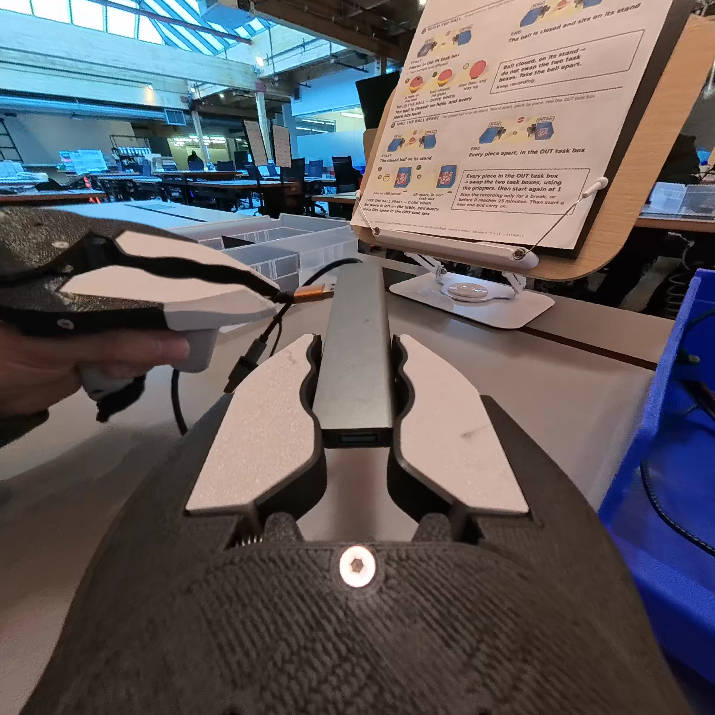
| closest to lens, the spot at x=273, y=216 or the spot at x=404, y=329 | the spot at x=404, y=329 |
| depth to the spot at x=98, y=48 | 4826 mm |
| the spot at x=507, y=227 vs the spot at x=145, y=289 nearer camera | the spot at x=145, y=289 |
| farther from lens, the spot at x=606, y=135 or the spot at x=191, y=465 | the spot at x=606, y=135 |
